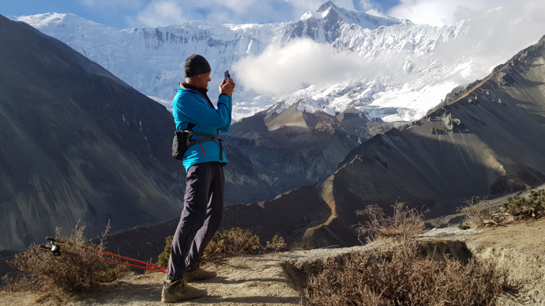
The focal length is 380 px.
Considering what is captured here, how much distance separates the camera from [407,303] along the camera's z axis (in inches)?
117

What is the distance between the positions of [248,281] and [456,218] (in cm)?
3586

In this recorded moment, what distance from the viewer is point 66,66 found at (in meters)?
58.1

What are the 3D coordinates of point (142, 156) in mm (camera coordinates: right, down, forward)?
(-19284, 456, 55812)

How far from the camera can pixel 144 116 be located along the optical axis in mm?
63125

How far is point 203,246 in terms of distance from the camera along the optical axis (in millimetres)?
4070

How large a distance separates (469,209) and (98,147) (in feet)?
152

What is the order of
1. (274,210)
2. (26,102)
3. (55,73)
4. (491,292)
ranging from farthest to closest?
(55,73) → (26,102) → (274,210) → (491,292)

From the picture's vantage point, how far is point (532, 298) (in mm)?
4223

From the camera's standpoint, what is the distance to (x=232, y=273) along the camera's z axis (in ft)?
16.3

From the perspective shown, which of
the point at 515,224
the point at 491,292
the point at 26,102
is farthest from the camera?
the point at 26,102

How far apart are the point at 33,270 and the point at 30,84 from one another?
5273cm

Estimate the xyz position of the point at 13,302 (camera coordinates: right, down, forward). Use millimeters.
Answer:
(-2820, 1631, 4098)

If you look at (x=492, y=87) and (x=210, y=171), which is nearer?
(x=210, y=171)

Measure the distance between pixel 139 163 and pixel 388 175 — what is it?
3478 cm

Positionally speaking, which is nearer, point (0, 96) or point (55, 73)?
point (0, 96)

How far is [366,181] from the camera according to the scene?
47.1 meters

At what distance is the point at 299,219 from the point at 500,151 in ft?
130

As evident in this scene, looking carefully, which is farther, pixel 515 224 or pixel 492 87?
pixel 492 87

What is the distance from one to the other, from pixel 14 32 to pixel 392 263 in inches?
2624

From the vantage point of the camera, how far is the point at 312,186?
46156 millimetres

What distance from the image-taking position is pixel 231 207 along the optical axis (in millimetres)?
33438

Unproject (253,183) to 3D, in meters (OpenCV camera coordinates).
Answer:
(-3.69, 5.98, 74.06)
